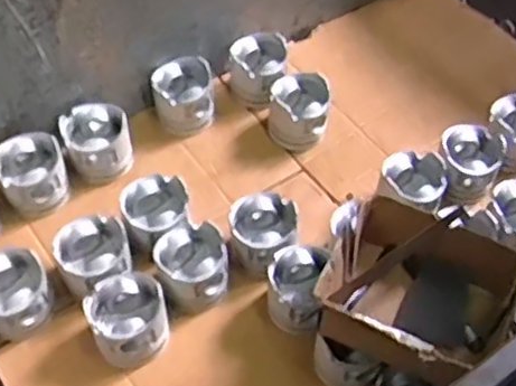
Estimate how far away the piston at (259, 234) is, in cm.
100.2
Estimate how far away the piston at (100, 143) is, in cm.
107.3
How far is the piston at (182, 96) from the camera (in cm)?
113.5
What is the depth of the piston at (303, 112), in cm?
113.1
